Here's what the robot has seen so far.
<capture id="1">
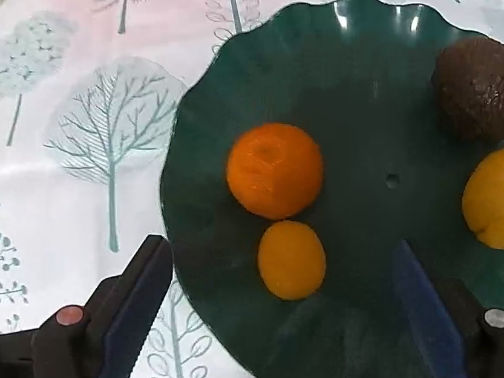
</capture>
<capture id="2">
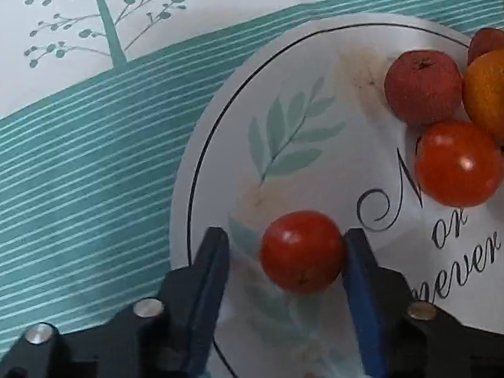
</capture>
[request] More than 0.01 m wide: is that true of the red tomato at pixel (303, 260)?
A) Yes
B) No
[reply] A)
